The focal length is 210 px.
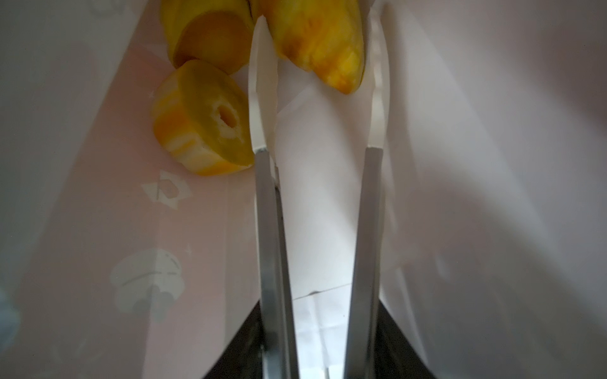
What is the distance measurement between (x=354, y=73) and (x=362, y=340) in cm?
13.1

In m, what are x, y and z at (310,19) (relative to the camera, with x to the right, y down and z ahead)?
(-0.004, -0.089, 0.123)

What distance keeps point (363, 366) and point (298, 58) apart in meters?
0.151

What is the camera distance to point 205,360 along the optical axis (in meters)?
0.175

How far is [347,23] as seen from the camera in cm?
12.2

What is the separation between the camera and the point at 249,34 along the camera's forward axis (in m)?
0.161

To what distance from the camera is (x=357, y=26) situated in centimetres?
12.6

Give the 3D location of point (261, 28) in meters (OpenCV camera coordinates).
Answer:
(-0.035, -0.092, 0.134)

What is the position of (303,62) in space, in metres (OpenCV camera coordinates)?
(-0.009, -0.074, 0.138)

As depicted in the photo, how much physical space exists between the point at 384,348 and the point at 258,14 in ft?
0.583

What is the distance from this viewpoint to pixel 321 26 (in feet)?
0.406

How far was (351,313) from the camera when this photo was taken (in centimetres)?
7.7

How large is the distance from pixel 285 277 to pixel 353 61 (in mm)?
119

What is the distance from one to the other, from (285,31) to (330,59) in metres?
0.033

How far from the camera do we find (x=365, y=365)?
0.219 feet

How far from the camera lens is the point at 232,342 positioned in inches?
2.56

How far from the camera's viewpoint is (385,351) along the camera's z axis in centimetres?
6.4
